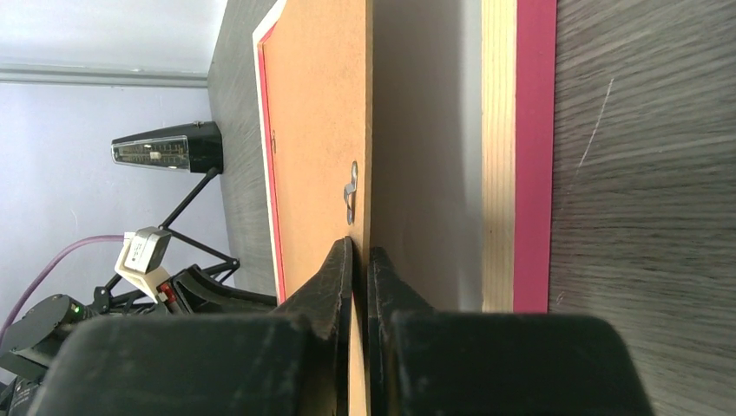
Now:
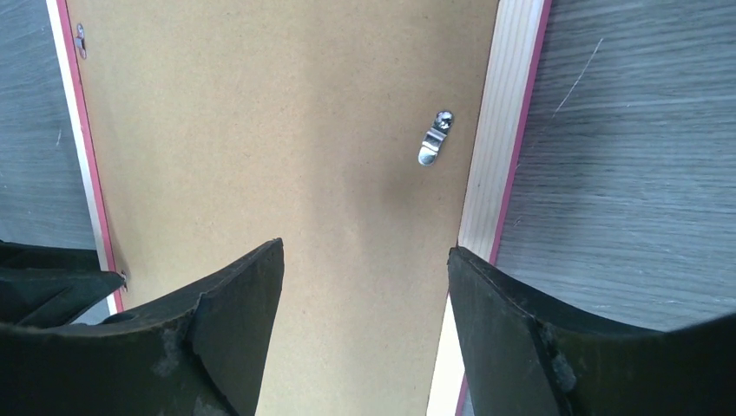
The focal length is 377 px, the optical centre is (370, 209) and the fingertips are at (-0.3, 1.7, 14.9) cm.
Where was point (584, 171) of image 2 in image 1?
[624, 237]
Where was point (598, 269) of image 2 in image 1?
[670, 378]
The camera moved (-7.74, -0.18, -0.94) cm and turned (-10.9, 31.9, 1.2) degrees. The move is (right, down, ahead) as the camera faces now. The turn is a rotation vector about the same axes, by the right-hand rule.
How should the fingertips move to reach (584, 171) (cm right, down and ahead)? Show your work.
In image 1: (624, 237)
Lens distortion: small
Without the rotation = (624, 237) rotated by (10.9, -31.9, -1.2) degrees = (383, 162)
Shift in x = 383 - 584 = -201 px
Pixels from centre = 383 - 370 = 13 px
Depth = (focal length * move right - pixels from centre * move ahead) / shift = (377 * (-7.74) - 13 * (-0.94)) / (-201) = (-2917.98 - (-12.22)) / (-201) = -2905.76 / (-201) = 14.5 cm
Right of the camera = (x - centre x) * depth / focal length = (584 - 370) * 14.5 / 377 = 8.2 cm
Down from the camera = (y - centre y) * depth / focal length = (171 - 209) * 14.5 / 377 = -1.5 cm
Offset = (right, down, depth) - fingertips = (8.2, -1.5, 14.5) - (-0.3, 1.7, 14.9) = (8.5, -3.2, -0.4) cm
Between the fingers? no
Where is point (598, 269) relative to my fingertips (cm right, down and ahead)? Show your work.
In image 1: (670, 378)
Lens distortion: small
Without the rotation = (670, 378) rotated by (10.9, -31.9, -1.2) degrees = (408, 268)
Shift in x = 408 - 598 = -190 px
Pixels from centre = 408 - 370 = 38 px
Depth = (focal length * move right - pixels from centre * move ahead) / shift = (377 * (-7.74) - 38 * (-0.94)) / (-190) = (-2917.98 - (-35.72)) / (-190) = -2882.26 / (-190) = 15.2 cm
Right of the camera = (x - centre x) * depth / focal length = (598 - 370) * 15.2 / 377 = 9.2 cm
Down from the camera = (y - centre y) * depth / focal length = (269 - 209) * 15.2 / 377 = 2.4 cm
Offset = (right, down, depth) - fingertips = (9.2, 2.4, 15.2) - (-0.3, 1.7, 14.9) = (9.5, 0.7, 0.3) cm
Between the fingers? no
